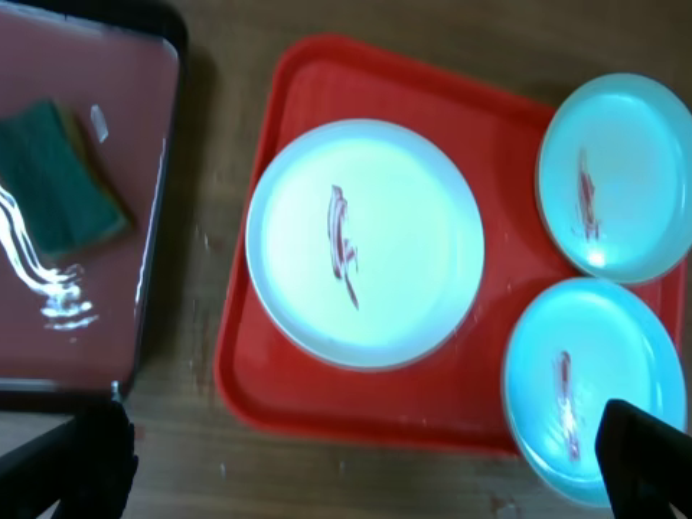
Prompt: Next: the spot at (607, 183) or the spot at (327, 358), which is closer to the camera?
Response: the spot at (327, 358)

Prompt: Which has the larger depth value, the spot at (689, 421) or the spot at (170, 307)?
Response: the spot at (689, 421)

Prompt: Quick one: depth of the spot at (38, 255)?
Response: roughly 12.2 inches

Prompt: The spot at (38, 255) from the spot at (607, 183), distance?
Response: roughly 18.2 inches

Prompt: what is distance of the spot at (22, 100) to the camera
Response: roughly 12.6 inches

Prompt: How far would I have to move to get from the spot at (22, 100) to the spot at (170, 307) in a straight line?
Response: roughly 6.7 inches

Prompt: Camera-to-spot at (127, 68) range?
Response: roughly 13.3 inches

